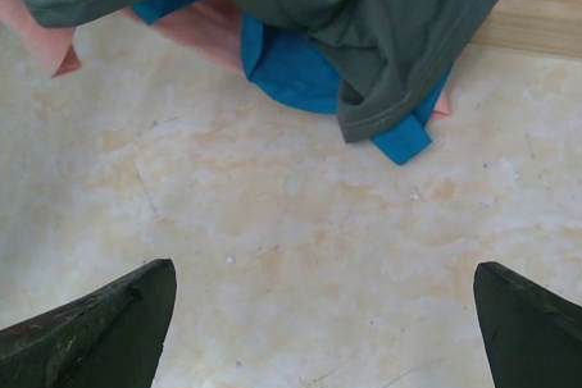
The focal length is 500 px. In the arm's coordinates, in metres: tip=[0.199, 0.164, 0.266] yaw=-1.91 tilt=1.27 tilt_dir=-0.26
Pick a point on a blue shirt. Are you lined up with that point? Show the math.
Blue shirt: pixel (300, 68)
Where the gripper would land if it went straight down: (419, 358)
Offset right in the picture ~ -0.081 m
Offset up in the picture ~ 0.239 m
Picture right, in the arm's axes = (cos(yaw), sin(yaw)) = (cos(-1.91), sin(-1.91)) = (-0.333, -0.943)
Picture up, in the arm's axes = (-sin(yaw), cos(yaw)) = (0.943, -0.333)
Move = offset right * picture right + offset up * picture up = -0.081 * (-0.333, -0.943) + 0.239 * (0.943, -0.333) = (0.252, -0.003) m
Goal = tip + move = (0.199, 0.164) + (0.252, -0.003) = (0.451, 0.161) m
Distance to move = sqrt(0.252**2 + (-0.003)**2) = 0.252 m
Lined up (within 0.02 m)? 0.252 >= 0.02, so no
